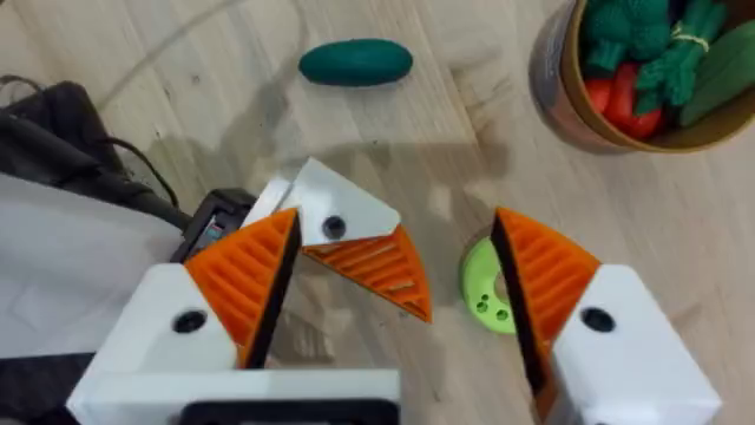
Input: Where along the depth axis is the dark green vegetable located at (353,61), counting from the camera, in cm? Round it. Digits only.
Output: 33
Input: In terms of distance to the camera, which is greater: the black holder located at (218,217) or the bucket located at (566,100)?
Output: bucket
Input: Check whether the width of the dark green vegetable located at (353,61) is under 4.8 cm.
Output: yes
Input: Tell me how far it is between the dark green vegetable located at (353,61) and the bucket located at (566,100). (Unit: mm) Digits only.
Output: 159
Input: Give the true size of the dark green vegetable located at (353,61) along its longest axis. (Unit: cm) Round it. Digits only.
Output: 9
